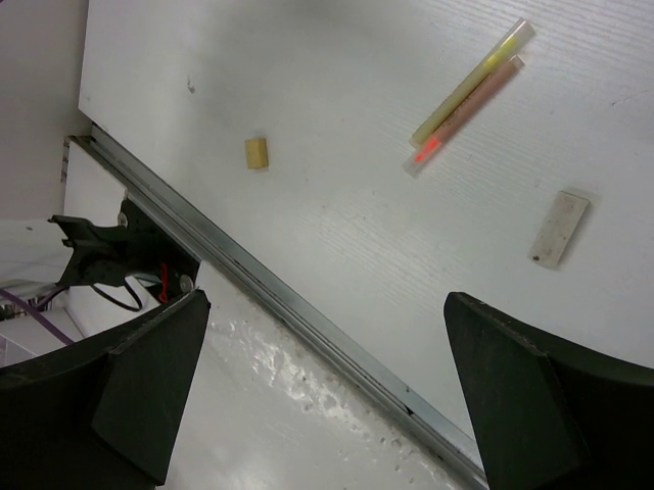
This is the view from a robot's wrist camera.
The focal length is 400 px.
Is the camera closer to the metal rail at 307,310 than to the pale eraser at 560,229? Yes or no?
No
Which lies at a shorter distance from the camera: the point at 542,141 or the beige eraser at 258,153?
point at 542,141
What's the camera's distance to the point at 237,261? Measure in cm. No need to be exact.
52
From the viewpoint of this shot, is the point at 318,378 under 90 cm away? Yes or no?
Yes
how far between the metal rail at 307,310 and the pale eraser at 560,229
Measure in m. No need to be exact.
0.27
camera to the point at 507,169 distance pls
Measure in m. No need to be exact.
0.31
